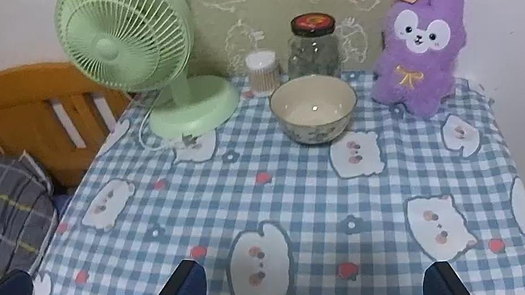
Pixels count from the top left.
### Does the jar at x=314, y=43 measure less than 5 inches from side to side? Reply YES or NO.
YES

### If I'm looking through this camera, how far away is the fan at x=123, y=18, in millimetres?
347 millimetres

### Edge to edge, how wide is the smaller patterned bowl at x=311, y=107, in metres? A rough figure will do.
0.12 metres

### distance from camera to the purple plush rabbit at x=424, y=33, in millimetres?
489 millimetres

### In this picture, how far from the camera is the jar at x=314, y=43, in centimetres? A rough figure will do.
52 centimetres

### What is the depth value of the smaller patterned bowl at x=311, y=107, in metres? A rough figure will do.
0.54 metres

